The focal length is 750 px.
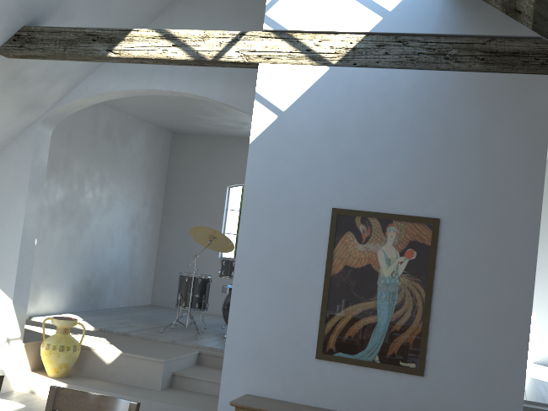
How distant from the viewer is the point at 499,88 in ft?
16.2

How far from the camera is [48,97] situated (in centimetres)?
725

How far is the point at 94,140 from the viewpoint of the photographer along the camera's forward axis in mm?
10437

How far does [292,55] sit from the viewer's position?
541 centimetres

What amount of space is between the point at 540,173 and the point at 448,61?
0.97 m

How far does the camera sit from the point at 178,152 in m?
12.7

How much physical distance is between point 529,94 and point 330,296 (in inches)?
73.9

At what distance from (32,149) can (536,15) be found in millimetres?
5000

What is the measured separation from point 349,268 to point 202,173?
7.63 metres

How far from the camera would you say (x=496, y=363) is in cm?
482

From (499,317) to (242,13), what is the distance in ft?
12.1

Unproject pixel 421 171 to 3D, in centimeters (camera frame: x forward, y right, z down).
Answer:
(506, 99, -23)

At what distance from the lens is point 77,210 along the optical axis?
33.5 ft

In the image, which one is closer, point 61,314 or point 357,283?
point 357,283

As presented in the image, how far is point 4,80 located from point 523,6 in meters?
4.41

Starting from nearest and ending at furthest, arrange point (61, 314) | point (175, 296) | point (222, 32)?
point (222, 32), point (61, 314), point (175, 296)

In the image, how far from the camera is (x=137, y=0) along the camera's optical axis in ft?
22.2

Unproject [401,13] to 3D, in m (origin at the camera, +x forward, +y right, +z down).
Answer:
(5.18, 0.89, -1.33)

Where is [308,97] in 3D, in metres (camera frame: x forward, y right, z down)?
(5.33, 0.25, -0.77)

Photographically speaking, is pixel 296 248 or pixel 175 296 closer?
pixel 296 248

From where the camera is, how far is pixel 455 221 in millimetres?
4964

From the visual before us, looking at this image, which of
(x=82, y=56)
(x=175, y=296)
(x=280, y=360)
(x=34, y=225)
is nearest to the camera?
(x=280, y=360)

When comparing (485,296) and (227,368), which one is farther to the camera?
(227,368)
